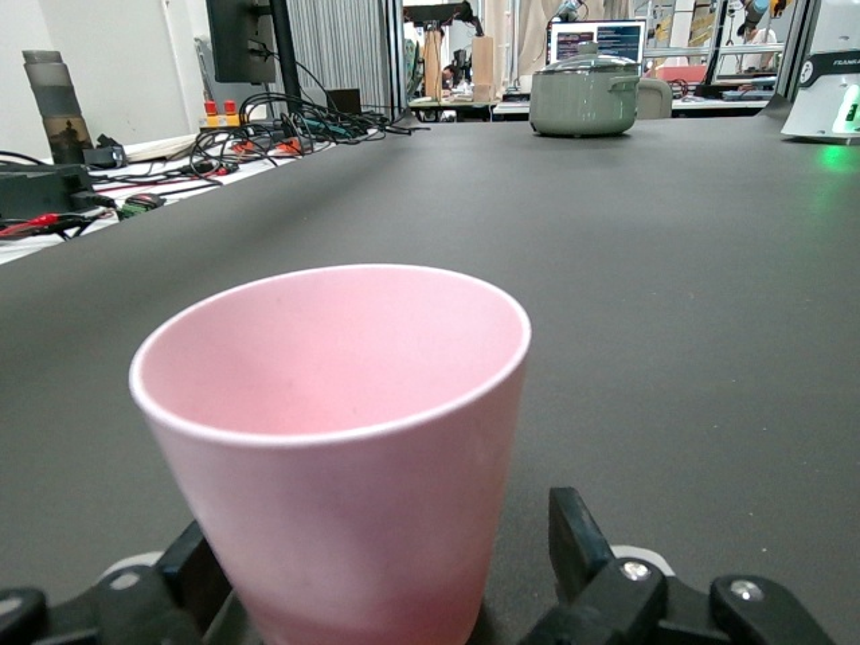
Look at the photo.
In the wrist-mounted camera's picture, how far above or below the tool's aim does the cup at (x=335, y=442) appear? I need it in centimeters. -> up 5.4
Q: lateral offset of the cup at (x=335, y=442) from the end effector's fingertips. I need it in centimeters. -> left 0.3
